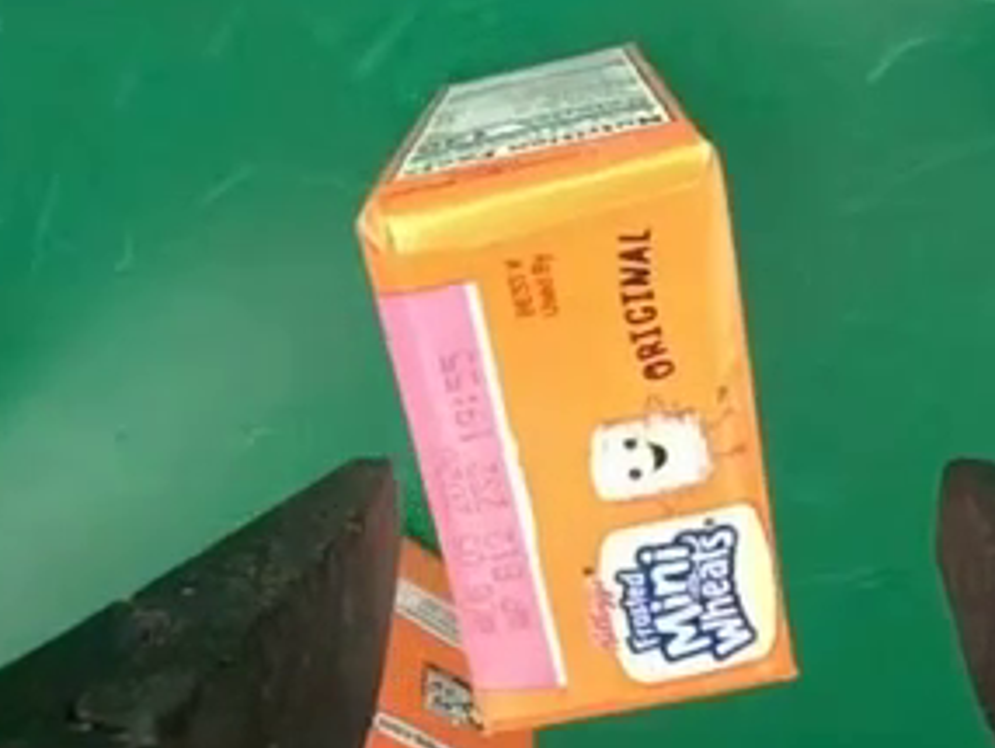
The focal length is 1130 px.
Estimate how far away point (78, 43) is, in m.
0.236
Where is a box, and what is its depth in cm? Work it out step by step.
Position in the image: (561, 419)
Edge pixels: (409, 429), (749, 353)
Span in the image = sqrt((749 - 409)**2 + (429 - 353)**2) = 348 px
True span ~ 4.1 cm
Distance from the camera = focal length * true span / span in the image = 1130 * 4.1 / 348 = 13.3 cm
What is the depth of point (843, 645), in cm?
29.0
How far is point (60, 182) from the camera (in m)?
0.246
